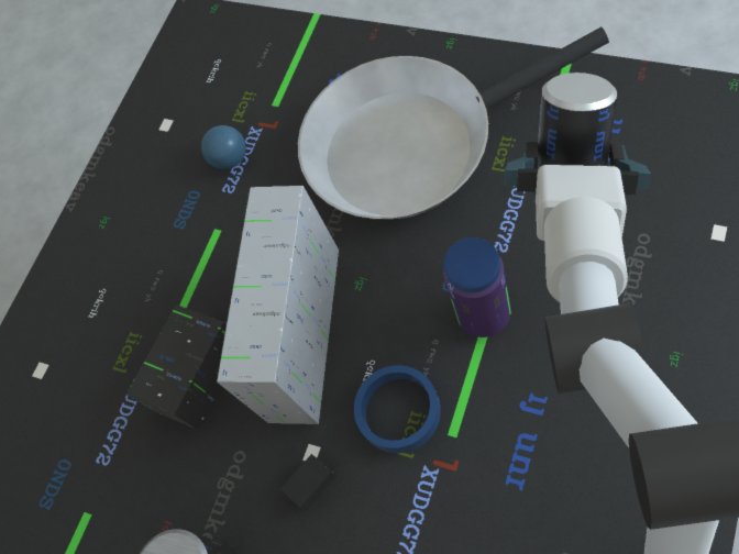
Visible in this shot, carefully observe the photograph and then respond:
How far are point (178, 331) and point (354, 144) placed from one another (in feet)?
1.090

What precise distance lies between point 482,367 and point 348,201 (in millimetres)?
278

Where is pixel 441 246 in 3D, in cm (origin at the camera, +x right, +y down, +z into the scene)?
(8.7, -3.6, 98.9)

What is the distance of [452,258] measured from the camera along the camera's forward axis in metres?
0.825

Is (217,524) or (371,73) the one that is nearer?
(217,524)

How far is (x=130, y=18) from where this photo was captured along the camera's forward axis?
2.171 metres

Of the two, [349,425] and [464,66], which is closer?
[349,425]

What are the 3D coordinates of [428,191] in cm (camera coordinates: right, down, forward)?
(7.3, -10.6, 102.0)

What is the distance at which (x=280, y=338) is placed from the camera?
81.1 cm

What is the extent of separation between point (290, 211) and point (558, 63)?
15.18 inches

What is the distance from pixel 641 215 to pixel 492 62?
0.299m

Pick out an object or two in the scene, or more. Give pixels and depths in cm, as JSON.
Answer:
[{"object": "can", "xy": [576, 120], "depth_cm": 70.6}, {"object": "pan", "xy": [407, 131], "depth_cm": 106.6}, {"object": "jar", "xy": [477, 286], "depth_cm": 80.7}]

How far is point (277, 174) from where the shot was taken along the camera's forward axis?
3.562 ft

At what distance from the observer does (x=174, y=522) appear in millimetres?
917

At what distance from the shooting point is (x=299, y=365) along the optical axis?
2.837 feet

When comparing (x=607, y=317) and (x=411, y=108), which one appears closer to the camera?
(x=607, y=317)

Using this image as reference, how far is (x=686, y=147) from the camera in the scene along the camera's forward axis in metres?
0.973

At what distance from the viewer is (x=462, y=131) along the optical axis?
1.047 meters
